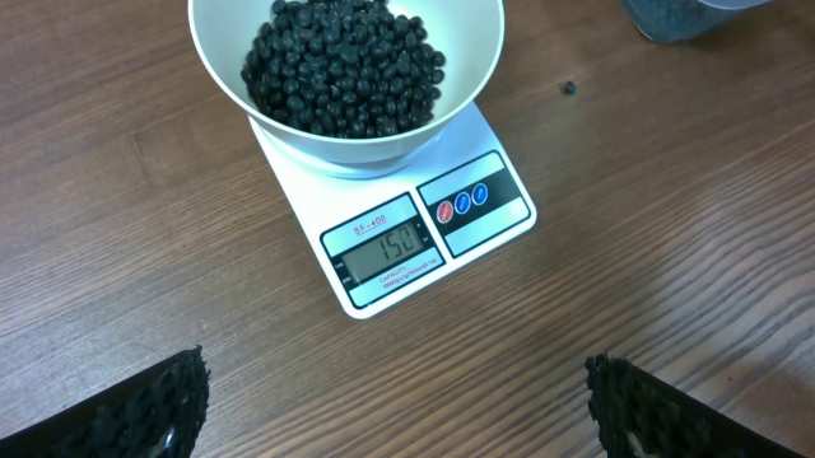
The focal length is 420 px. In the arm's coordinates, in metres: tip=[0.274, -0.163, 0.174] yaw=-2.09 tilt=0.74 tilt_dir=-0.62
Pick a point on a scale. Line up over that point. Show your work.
Scale: pixel (403, 216)
Going straight down, the gripper lands at: (380, 358)
Offset right in the image ≈ 0.012 m
Offset up in the image ≈ 0.092 m
Image right, in the arm's axes = (cos(yaw), sin(yaw)) = (cos(-2.09), sin(-2.09)) = (-0.496, -0.868)
Image up, in the arm's axes = (-sin(yaw), cos(yaw)) = (0.868, -0.496)
Move = offset right × image right + offset up × image up = 0.012 × (-0.496, -0.868) + 0.092 × (0.868, -0.496) = (0.074, -0.056) m
Target = tip + move = (0.274, -0.163) + (0.074, -0.056) = (0.348, -0.219) m
Length of the move = √(0.074² + (-0.056)²) = 0.093 m
Lined up to begin with (within 0.02 m)? 0.093 ≥ 0.02, so no
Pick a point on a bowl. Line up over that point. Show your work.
Bowl: pixel (462, 20)
Going straight down, the gripper lands at: (380, 358)
Offset right in the image ≈ 0.045 m
Offset up in the image ≈ 0.210 m
Image right, in the arm's axes = (cos(yaw), sin(yaw)) = (cos(-2.09), sin(-2.09)) = (-0.496, -0.868)
Image up, in the arm's axes = (-sin(yaw), cos(yaw)) = (0.868, -0.496)
Move = offset right × image right + offset up × image up = 0.045 × (-0.496, -0.868) + 0.210 × (0.868, -0.496) = (0.160, -0.143) m
Target = tip + move = (0.274, -0.163) + (0.160, -0.143) = (0.434, -0.306) m
Length of the move = √(0.160² + (-0.143)²) = 0.215 m
Lined up to begin with (within 0.02 m)? 0.215 ≥ 0.02, so no
